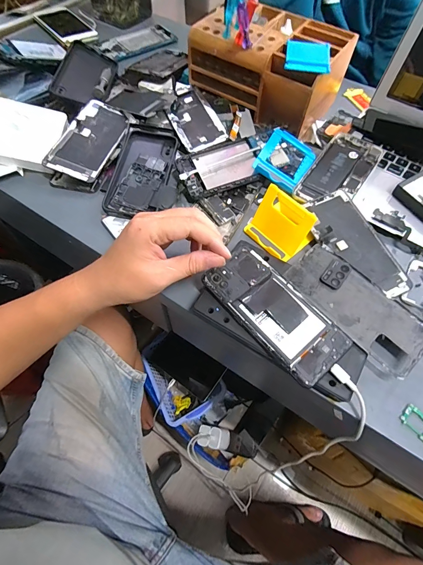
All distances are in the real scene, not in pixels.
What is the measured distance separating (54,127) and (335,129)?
0.434 m

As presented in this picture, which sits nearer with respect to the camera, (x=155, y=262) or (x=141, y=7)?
(x=155, y=262)

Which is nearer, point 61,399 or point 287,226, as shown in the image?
point 287,226

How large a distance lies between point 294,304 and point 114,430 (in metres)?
0.364

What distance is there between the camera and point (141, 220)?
29.2 cm

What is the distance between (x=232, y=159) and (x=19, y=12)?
0.599 meters

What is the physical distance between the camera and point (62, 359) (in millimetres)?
512

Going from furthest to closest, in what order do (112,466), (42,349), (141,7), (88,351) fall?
1. (141,7)
2. (88,351)
3. (112,466)
4. (42,349)

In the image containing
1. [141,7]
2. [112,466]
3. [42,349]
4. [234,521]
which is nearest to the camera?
[42,349]

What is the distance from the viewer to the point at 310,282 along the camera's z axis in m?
0.345

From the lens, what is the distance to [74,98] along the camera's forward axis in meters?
0.501

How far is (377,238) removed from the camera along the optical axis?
38.1cm

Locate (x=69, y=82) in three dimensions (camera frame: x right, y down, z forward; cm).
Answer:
(-23.4, -32.9, 50.2)

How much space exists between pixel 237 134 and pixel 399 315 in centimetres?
32.6

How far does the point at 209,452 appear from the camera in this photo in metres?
0.734

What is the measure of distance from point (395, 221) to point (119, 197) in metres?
0.356

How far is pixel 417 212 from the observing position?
0.394 m

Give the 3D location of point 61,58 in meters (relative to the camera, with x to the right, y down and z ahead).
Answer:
(-0.257, -0.382, 0.520)

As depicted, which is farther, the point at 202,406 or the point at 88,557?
the point at 202,406

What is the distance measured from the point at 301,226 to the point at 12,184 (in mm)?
396

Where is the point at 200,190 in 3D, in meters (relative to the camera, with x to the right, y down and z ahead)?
(-0.014, -0.124, 0.413)

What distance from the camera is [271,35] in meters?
0.437

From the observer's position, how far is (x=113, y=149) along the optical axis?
0.447 metres
